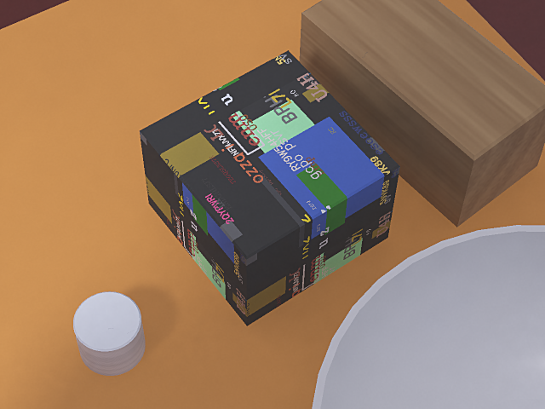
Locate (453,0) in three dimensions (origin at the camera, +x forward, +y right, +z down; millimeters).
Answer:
(611, 93, -105)

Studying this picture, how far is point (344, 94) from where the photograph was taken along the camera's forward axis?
545mm

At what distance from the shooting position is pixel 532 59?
175.3cm

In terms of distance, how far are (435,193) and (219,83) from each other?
0.122m

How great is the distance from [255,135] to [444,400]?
13.2 cm

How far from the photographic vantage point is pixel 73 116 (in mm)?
565

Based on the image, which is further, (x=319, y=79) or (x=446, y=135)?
(x=319, y=79)

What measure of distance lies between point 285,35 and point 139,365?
19.3 centimetres

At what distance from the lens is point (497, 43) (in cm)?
59.5

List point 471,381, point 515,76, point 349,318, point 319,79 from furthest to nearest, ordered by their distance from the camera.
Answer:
1. point 319,79
2. point 515,76
3. point 471,381
4. point 349,318

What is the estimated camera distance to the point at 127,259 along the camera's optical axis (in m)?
0.521

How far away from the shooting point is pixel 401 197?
0.541 m

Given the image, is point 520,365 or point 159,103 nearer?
point 520,365

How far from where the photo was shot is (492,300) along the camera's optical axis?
19.08 inches

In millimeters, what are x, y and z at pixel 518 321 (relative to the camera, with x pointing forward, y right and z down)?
(487, 100, 48)

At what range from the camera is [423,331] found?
0.478 meters

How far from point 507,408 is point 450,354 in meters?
0.031

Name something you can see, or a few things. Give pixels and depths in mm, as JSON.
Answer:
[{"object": "cylinder", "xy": [109, 333], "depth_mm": 474}]
